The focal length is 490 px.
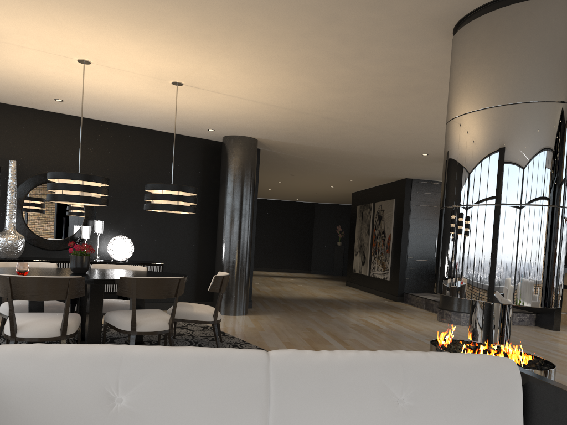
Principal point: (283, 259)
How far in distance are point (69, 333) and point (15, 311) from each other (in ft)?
3.12

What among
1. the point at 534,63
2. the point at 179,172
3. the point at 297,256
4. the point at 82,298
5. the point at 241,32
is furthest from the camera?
the point at 297,256

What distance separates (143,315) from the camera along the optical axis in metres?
4.46

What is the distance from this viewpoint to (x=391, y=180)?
11.3 m

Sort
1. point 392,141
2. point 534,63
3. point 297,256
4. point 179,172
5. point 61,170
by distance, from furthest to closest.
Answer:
point 297,256, point 179,172, point 392,141, point 61,170, point 534,63

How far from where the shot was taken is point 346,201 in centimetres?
1746

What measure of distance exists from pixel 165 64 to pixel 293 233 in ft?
46.9

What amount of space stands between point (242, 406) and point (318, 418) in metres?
0.26

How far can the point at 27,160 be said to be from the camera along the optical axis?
254 inches

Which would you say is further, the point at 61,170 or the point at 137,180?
the point at 137,180

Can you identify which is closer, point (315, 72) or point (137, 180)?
point (315, 72)

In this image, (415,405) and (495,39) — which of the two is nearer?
(415,405)

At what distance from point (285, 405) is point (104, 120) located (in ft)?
20.9

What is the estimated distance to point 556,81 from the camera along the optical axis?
2.79 meters

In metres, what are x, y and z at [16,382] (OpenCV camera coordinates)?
(-0.82, 0.38, 1.50)

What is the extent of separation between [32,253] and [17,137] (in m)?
1.53

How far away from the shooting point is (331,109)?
5645mm

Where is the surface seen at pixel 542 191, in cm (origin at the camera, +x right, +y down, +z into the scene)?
(149, -39, 282)

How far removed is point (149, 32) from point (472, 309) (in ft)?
10.3

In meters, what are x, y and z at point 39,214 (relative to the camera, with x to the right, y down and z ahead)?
(-3.27, -0.59, 6.56)

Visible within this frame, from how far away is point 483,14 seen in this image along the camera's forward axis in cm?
307

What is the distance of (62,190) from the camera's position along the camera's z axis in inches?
170

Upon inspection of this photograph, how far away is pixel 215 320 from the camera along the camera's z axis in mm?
5064
